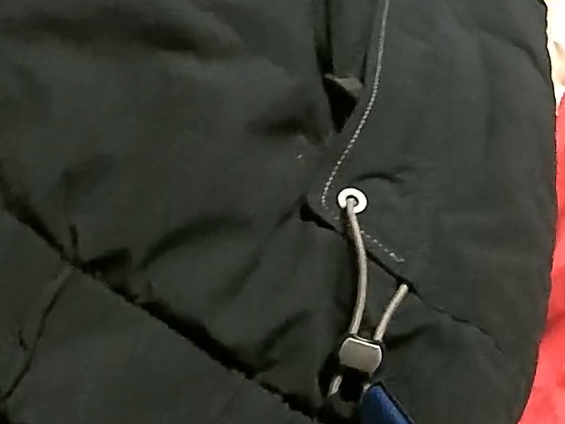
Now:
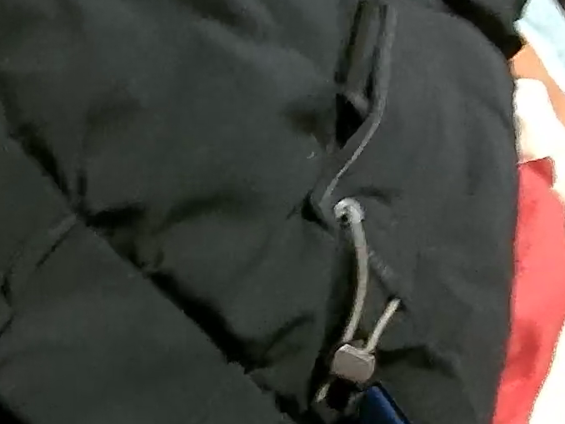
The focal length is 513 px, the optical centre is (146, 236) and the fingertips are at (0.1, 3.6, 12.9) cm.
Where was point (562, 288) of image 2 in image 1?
out of view
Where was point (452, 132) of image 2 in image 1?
[466, 84]
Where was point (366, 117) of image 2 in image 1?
[359, 98]
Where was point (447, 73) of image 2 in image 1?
[456, 20]
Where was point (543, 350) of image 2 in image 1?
out of view
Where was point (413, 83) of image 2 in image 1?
[412, 46]
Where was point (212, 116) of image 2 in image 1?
[189, 144]
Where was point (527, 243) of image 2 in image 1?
out of view
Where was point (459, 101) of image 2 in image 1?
[473, 48]
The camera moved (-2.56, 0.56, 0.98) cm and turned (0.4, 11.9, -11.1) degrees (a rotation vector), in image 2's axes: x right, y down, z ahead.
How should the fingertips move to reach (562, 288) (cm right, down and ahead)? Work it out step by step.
Same point in image 1: out of view, so can't triangulate
Depth: about 20.3 cm
Right of the camera: about 22.0 cm
Down from the camera: about 2.7 cm
Offset = (right, down, depth) - fingertips = (22.0, 2.7, 20.3) - (0.1, 3.6, 12.9) = (21.9, -0.9, 7.4) cm
Between the fingers? no
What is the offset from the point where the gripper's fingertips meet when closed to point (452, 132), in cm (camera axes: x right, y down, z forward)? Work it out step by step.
Same point in image 1: (466, 84)
Lens distortion: too large to triangulate
Depth: about 16.6 cm
Right of the camera: about 11.6 cm
Down from the camera: about -4.0 cm
Offset = (right, down, depth) - fingertips = (11.6, -4.0, 16.6) - (0.1, 3.6, 12.9) = (11.5, -7.6, 3.7) cm
Between the fingers? no
